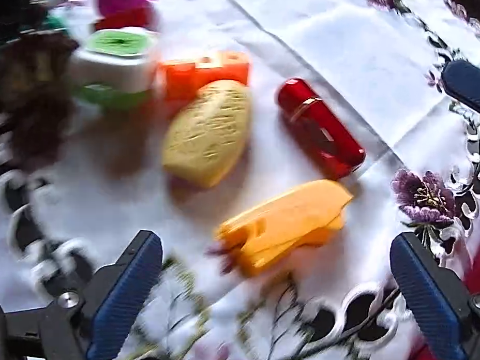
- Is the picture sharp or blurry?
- The picture is rather blurry, with soft edges on many of the objects.
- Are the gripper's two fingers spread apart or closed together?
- Spread apart
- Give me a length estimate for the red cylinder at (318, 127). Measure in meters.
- 0.073 m
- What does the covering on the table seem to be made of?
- It seems to be made of white fabric with embroidered flowers.
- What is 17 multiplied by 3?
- 17 multiplied by 3 is 51.
